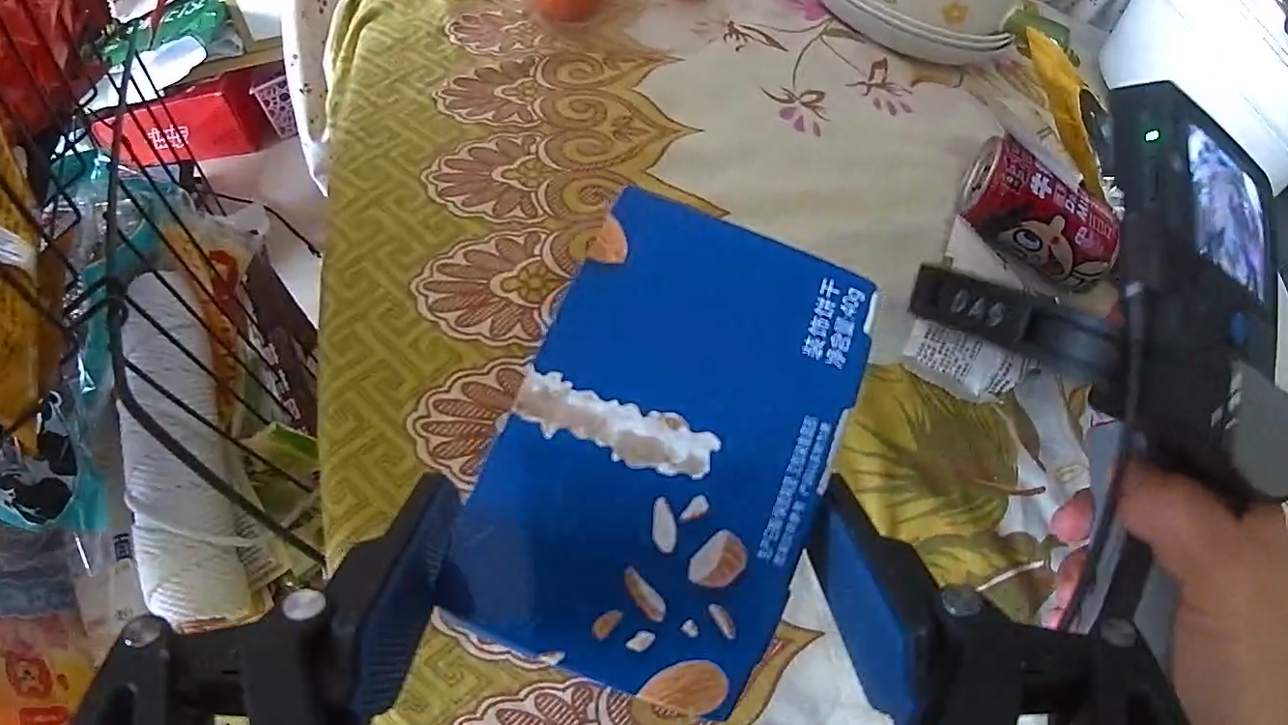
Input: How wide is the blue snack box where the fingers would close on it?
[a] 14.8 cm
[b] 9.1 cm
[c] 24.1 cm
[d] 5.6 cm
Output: d
